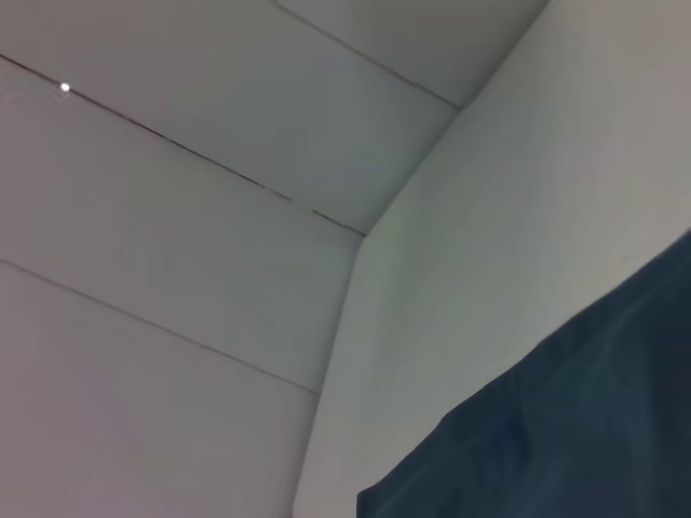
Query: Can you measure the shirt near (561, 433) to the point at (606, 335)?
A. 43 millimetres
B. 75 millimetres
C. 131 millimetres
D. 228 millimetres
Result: B
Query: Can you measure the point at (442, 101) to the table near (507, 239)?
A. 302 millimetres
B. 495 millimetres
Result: B
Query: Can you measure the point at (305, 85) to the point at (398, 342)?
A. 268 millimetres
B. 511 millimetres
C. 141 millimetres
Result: B
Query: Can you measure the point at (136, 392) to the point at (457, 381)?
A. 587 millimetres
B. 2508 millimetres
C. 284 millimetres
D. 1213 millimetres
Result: A
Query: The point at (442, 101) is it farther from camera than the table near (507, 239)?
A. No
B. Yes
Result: B
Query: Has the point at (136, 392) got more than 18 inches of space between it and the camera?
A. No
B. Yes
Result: B
